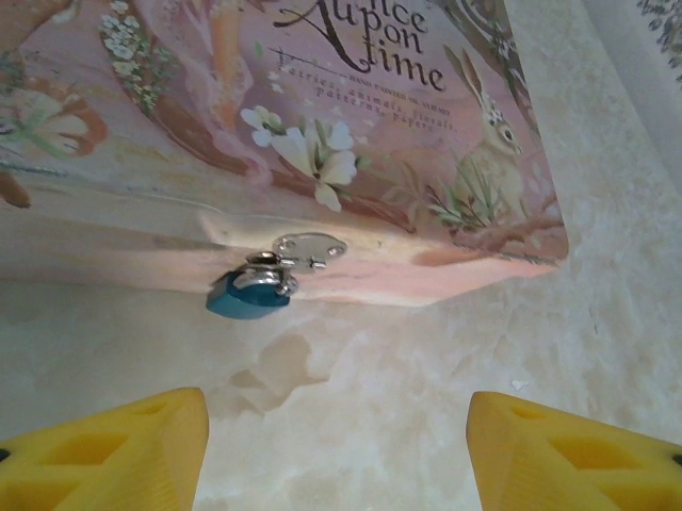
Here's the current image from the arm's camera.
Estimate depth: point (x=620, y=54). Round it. 60 centimeters.
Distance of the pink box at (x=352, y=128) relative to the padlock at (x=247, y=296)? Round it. 7 centimeters.
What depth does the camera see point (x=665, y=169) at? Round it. 53 centimeters.
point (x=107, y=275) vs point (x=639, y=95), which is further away Point (x=639, y=95).
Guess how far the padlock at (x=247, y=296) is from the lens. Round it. 14 centimeters.
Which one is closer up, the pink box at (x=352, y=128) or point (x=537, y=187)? The pink box at (x=352, y=128).
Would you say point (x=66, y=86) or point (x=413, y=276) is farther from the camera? Point (x=413, y=276).
